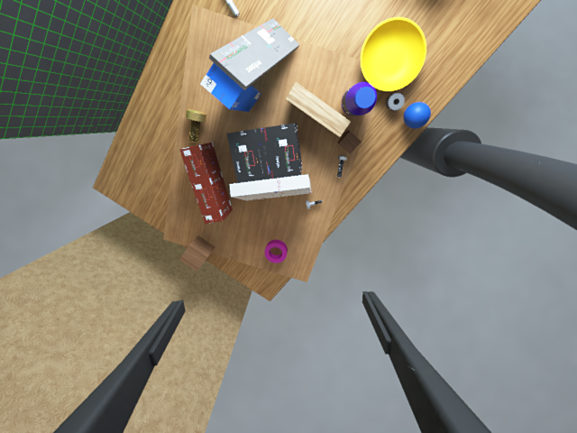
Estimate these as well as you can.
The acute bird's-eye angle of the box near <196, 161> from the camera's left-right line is 78 deg.
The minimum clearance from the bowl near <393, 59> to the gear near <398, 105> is 0.6 centimeters.
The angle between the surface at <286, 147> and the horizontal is 0 deg.
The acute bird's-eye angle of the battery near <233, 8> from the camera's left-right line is 56 deg.
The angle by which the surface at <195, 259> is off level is 0 deg.
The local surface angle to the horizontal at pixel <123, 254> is 90 deg.
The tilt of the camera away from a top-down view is 21 deg.
